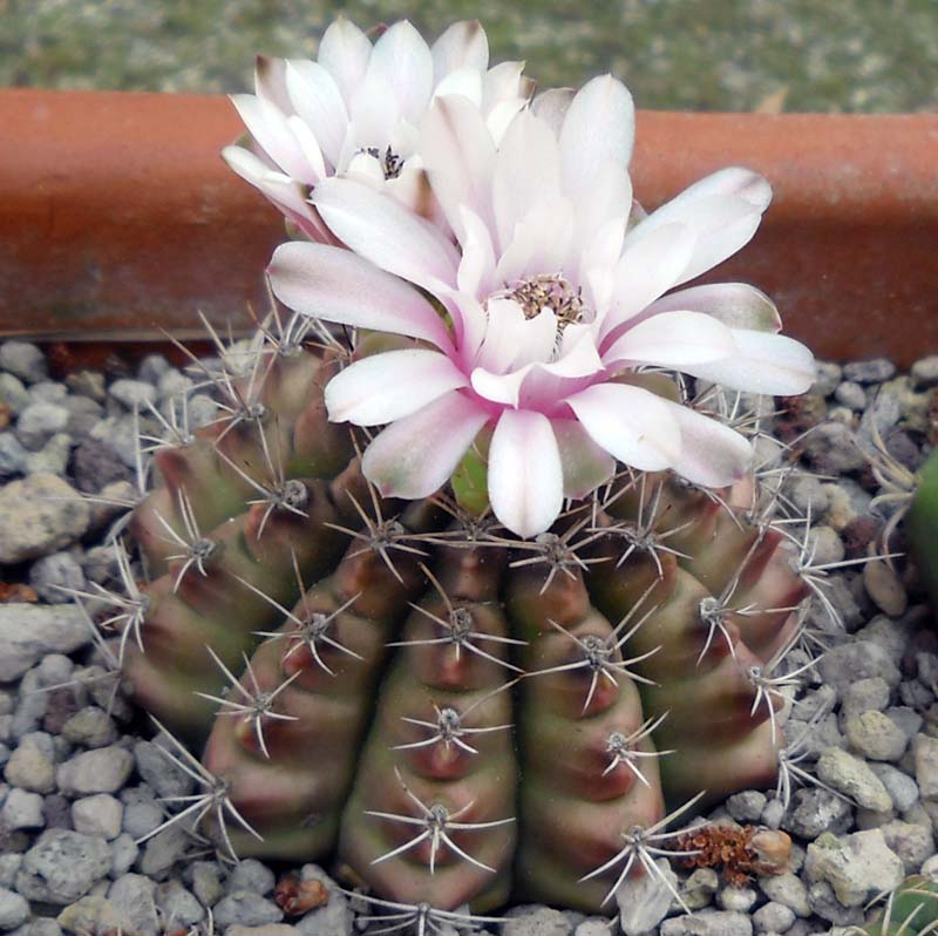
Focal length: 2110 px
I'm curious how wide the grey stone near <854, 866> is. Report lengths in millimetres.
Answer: 9 mm
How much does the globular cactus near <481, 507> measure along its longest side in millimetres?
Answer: 95 mm
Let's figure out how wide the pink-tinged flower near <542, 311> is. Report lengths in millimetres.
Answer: 51 mm
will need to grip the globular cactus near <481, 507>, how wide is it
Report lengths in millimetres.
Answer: 68 mm
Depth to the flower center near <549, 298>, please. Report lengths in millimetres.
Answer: 202 mm
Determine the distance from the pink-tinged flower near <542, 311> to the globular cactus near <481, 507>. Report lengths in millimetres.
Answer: 31 mm
